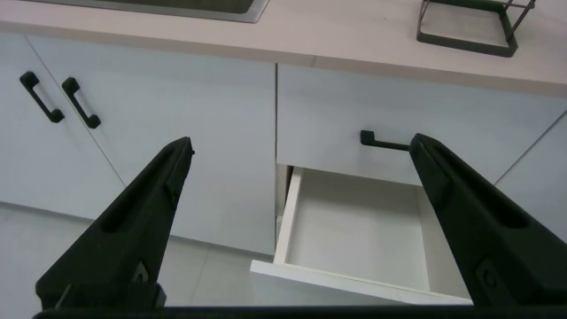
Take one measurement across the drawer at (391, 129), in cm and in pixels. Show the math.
True span ≈ 35.0 cm
Opposite edges: (277, 116), (529, 146)
Apparent span = √((529 - 277)² + (146 - 116)²) = 254 px
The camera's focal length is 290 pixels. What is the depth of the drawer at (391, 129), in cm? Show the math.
Depth = focal length × true span / apparent span = 290 × 35.0 / 254 = 40.0 cm
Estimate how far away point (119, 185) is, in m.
0.669
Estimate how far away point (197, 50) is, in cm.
35.6
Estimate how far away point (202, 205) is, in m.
0.654
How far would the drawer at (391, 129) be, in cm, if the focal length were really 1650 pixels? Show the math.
Depth = focal length × true span / apparent span = 1650 × 35.0 / 254 = 227.4 cm
